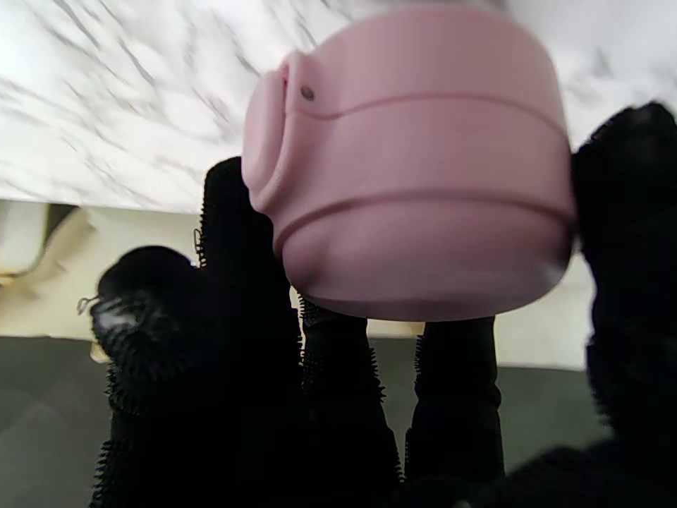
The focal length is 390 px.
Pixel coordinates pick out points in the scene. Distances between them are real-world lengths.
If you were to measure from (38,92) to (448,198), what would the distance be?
23.6cm

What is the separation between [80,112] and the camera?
0.224 metres

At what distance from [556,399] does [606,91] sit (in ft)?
2.008

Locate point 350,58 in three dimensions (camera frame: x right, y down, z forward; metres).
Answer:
(0.003, -0.041, 0.081)

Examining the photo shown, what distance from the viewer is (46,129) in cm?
24.6

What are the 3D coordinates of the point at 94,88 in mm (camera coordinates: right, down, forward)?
(-127, -86, 203)

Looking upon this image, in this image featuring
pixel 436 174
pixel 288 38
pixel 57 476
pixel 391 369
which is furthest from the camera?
pixel 391 369

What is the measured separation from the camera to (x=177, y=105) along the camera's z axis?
21.6 centimetres

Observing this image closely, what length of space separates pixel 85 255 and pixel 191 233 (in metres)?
0.117

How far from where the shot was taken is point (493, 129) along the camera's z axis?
2.95 inches

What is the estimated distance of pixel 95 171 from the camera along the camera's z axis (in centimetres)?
31.0

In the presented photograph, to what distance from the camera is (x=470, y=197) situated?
0.238 ft

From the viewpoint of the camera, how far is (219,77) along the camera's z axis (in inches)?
7.53

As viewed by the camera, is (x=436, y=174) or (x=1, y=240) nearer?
(x=436, y=174)

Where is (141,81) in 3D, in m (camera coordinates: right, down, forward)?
(-0.099, -0.087, 0.196)

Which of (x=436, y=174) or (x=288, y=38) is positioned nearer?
(x=436, y=174)

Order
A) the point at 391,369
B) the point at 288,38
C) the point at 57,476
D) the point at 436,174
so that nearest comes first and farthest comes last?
the point at 436,174, the point at 288,38, the point at 57,476, the point at 391,369

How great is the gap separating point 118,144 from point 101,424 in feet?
1.078

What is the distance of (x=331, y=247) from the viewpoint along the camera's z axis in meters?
0.080

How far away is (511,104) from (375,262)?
4.2cm

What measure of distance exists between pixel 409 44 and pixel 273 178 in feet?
0.126

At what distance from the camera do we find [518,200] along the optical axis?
0.074 meters

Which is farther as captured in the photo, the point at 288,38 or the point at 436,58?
the point at 288,38
